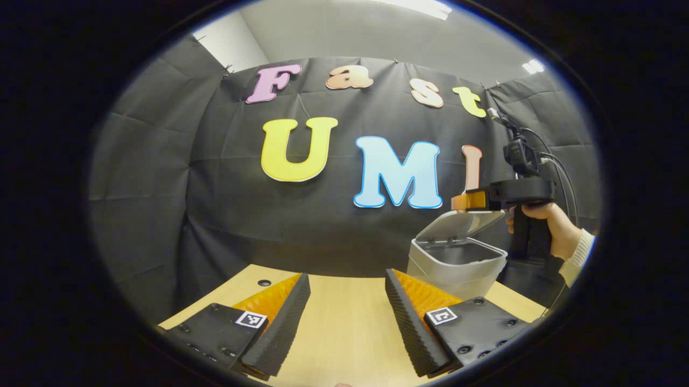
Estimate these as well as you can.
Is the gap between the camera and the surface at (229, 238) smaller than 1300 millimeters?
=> yes
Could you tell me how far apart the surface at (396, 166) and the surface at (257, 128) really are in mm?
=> Around 729 millimeters, point to point.
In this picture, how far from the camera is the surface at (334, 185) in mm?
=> 750 millimeters, roughly.
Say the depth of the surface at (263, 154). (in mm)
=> That's 726 millimeters.
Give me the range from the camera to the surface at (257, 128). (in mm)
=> About 734 millimeters.
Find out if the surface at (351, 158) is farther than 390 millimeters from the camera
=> yes
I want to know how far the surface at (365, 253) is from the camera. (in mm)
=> Depth: 749 millimeters.
